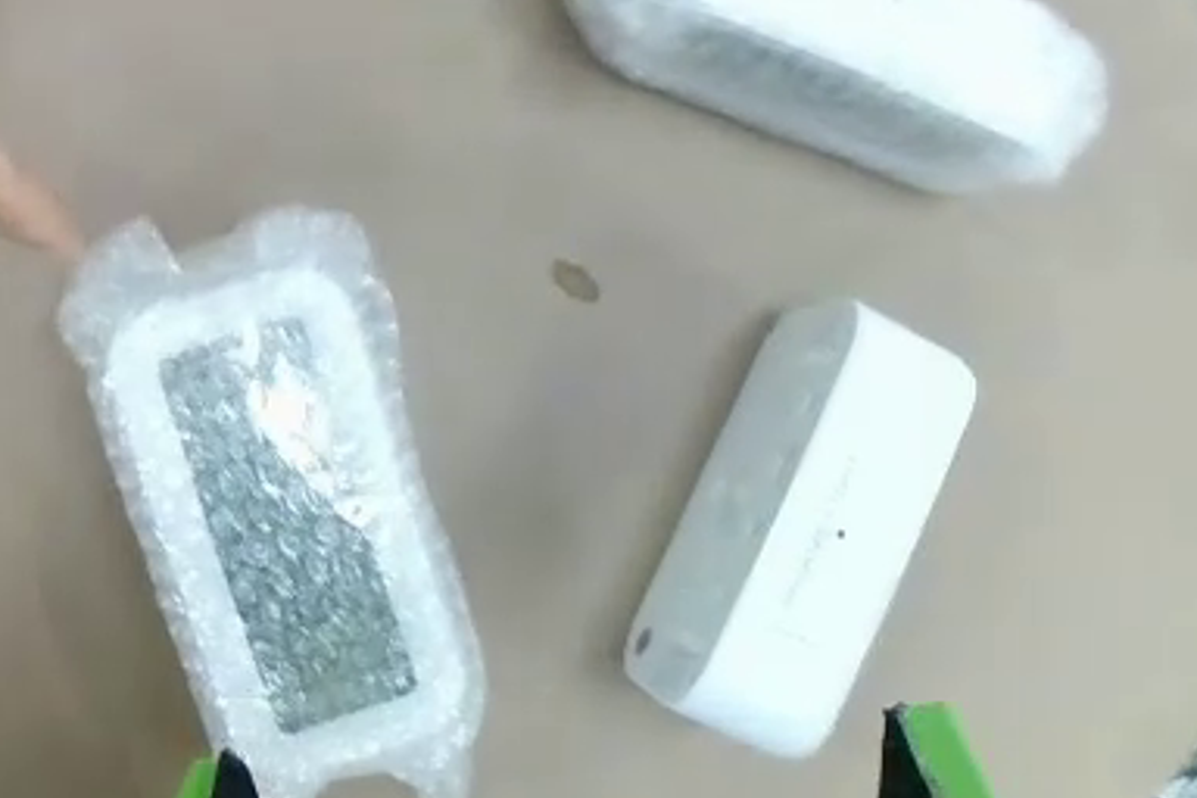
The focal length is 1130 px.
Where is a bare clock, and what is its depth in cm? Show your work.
Location: (805, 522)
Edge pixels: (708, 729), (896, 321)
Size in the image = √((896 - 708)² + (729 - 321)²) = 449 px
Actual size ≈ 13.3 cm
Distance = focal length × actual size / size in the image = 1130 × 13.3 / 449 = 33.5 cm
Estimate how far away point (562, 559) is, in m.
0.371
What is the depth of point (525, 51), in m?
0.357
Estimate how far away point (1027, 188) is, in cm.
40.8
